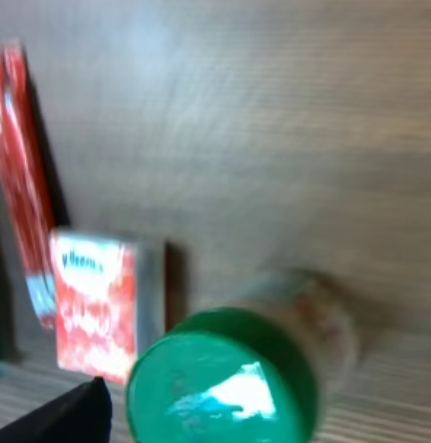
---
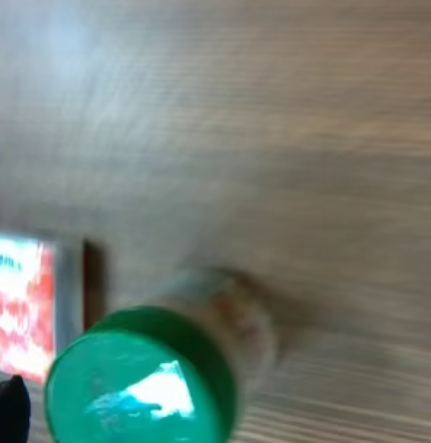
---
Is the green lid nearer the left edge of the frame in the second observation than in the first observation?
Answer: yes
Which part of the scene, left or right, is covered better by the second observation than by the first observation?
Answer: right
